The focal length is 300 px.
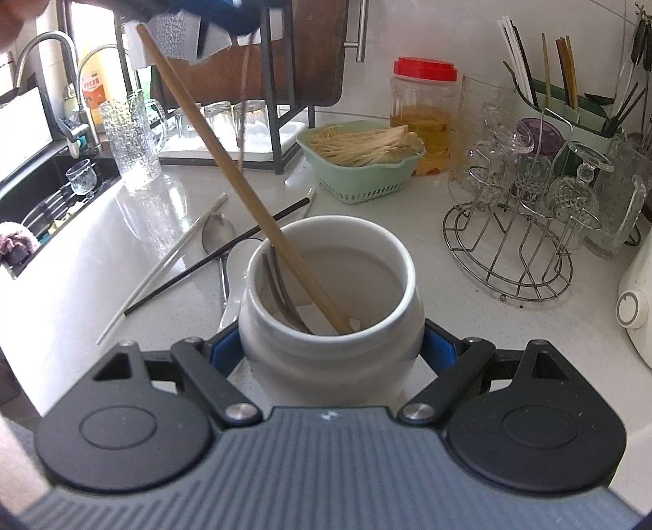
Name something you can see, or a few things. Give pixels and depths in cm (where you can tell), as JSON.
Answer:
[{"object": "spoon", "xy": [218, 237], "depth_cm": 32.3}, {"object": "black chopstick", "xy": [193, 270], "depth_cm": 28.3}, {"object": "white ceramic jar", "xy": [326, 351], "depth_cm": 8.7}, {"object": "wooden chopstick", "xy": [245, 192]}, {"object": "white desk", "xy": [429, 261], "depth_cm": 29.0}, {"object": "metal utensil", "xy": [281, 298], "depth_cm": 11.9}]

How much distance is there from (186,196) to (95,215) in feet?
0.572

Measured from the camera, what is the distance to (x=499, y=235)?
0.315 meters

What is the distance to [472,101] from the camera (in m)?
0.348

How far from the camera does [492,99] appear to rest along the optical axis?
329 mm

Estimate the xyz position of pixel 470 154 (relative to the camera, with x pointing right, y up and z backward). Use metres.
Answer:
(0.152, 0.106, -0.292)

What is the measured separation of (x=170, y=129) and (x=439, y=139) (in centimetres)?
47.5

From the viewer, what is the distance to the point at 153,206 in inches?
14.88

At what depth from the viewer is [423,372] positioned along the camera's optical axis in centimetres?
20.1

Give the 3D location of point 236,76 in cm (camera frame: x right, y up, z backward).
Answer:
(-15.7, 29.3, -42.4)

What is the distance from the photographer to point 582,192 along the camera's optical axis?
235 millimetres

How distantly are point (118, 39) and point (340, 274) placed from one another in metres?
0.541

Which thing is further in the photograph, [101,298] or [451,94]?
[451,94]

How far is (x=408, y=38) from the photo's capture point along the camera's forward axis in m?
0.369

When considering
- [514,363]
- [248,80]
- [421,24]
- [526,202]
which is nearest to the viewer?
[514,363]

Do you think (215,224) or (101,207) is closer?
(215,224)

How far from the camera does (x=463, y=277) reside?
10.79 inches

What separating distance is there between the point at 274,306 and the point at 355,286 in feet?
0.133
